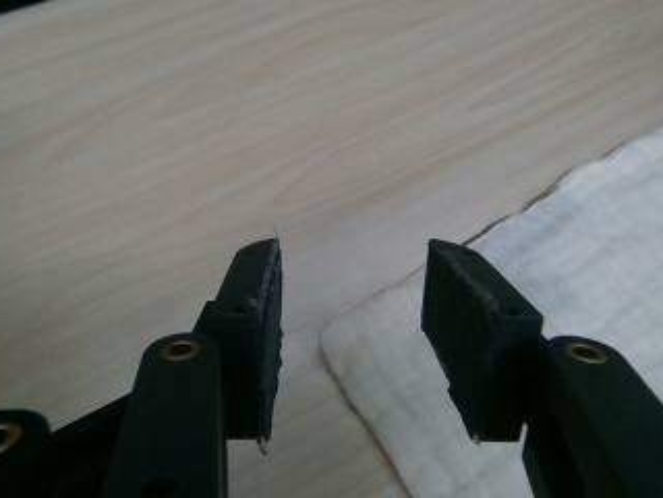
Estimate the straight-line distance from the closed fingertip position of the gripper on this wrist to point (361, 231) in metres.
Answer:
0.060

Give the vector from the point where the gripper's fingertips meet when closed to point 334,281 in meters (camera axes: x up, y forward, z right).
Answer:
(-0.004, 0.047, -0.004)

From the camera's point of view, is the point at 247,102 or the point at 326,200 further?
the point at 247,102

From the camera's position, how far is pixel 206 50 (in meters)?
0.220

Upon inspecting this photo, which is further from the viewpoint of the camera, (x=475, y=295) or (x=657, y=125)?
(x=657, y=125)

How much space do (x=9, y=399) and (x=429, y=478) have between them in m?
0.133

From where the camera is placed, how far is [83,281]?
15.8 cm

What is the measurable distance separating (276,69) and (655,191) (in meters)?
0.172

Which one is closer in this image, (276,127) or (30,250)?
(30,250)

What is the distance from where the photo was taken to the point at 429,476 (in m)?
0.132

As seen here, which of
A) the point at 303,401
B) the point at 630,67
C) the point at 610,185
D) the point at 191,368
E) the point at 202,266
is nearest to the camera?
the point at 191,368

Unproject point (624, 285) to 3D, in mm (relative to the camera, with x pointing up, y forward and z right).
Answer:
(-13, 164, 105)

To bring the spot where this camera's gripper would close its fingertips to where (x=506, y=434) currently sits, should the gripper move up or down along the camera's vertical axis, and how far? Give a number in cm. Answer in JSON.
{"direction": "down", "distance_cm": 2.4}

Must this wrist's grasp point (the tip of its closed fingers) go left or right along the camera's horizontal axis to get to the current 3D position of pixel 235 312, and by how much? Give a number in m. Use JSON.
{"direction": "left", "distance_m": 0.021}

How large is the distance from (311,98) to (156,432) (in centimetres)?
17.8

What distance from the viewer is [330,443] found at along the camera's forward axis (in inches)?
5.33

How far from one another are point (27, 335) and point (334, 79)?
164 mm

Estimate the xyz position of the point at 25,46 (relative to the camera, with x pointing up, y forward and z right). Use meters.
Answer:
(0.102, 0.219, -0.154)

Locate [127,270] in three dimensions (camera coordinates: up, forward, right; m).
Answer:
(-0.008, 0.161, -0.074)

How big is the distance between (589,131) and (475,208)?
71 mm

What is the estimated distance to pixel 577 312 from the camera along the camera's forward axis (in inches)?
6.22

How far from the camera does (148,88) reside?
0.207 meters

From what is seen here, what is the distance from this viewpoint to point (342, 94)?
20.8 cm

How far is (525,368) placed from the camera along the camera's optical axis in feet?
0.242

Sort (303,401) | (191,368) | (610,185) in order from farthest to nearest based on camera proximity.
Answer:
(610,185) > (303,401) > (191,368)

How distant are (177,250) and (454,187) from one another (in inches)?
4.39

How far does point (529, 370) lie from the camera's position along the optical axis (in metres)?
0.074
